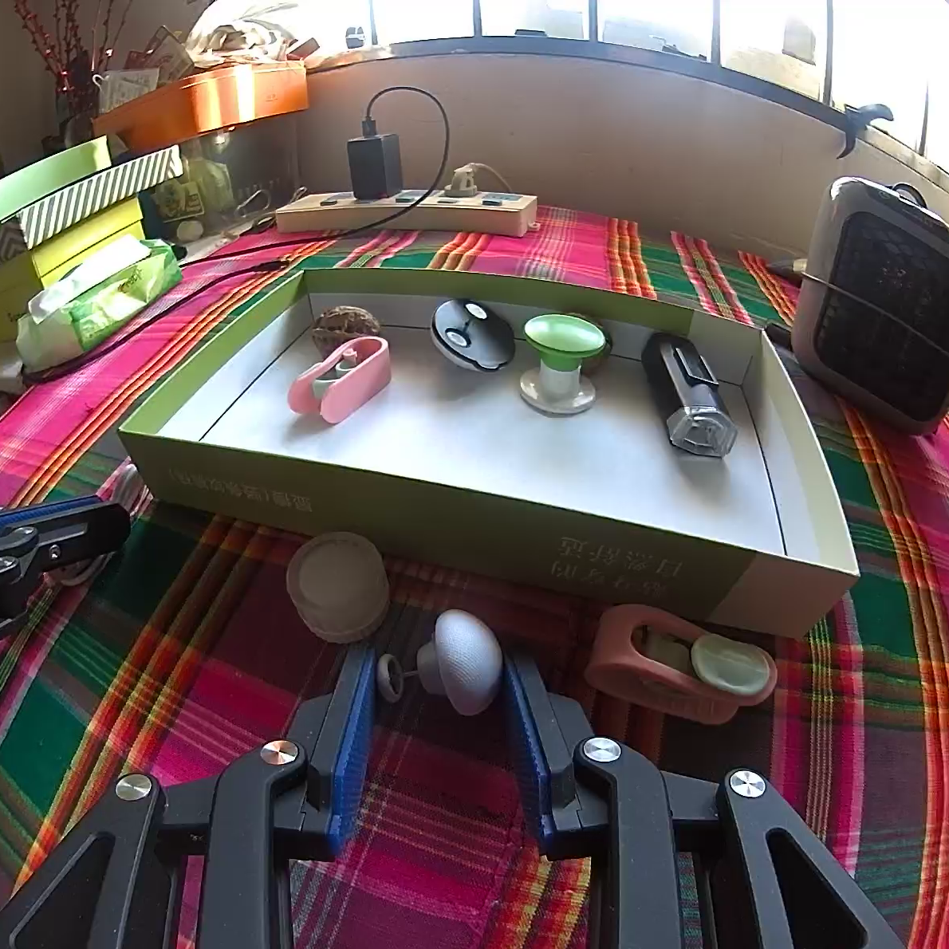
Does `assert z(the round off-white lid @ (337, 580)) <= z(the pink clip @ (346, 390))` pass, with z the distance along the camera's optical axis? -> Yes.
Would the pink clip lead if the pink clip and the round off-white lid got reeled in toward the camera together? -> No.
